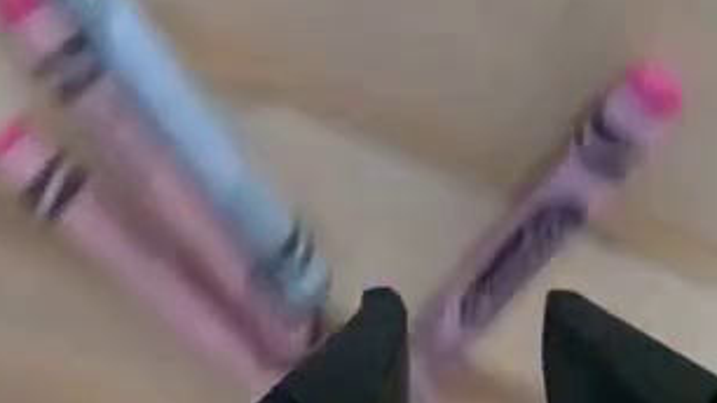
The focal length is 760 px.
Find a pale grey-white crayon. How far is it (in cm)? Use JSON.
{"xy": [123, 78], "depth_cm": 10.2}
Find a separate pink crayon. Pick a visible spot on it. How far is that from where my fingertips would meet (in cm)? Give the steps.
Where the fingertips would meet: pixel (488, 322), depth ≈ 10.9 cm
Separate pink crayon: pixel (554, 205), depth ≈ 11.5 cm
Ahead = object depth - fingertip depth = 11.5 - 10.9 = 0.6 cm
Right of the fingertips ≈ 1.1 cm
Down from the fingertips ≈ -1.7 cm
Total distance = √(ahead² + right² + down²) = √(0.6² + 1.1² + (-1.7)²) = 2.1 cm
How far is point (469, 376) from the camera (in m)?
0.14
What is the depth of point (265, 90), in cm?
10.7
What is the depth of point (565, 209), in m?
0.12
